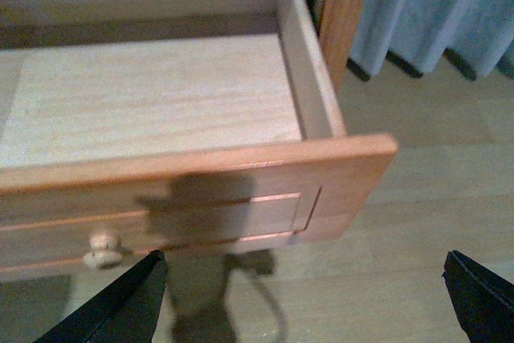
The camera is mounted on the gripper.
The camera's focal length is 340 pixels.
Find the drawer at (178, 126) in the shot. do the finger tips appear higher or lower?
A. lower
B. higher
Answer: A. lower
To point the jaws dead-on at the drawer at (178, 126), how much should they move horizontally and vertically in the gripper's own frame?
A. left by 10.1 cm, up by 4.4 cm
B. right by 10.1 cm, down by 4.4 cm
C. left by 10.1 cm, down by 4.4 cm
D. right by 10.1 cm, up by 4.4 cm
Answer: C. left by 10.1 cm, down by 4.4 cm
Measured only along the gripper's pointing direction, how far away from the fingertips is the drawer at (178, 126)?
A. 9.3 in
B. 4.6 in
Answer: A. 9.3 in
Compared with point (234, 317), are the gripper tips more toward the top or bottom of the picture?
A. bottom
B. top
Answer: B. top
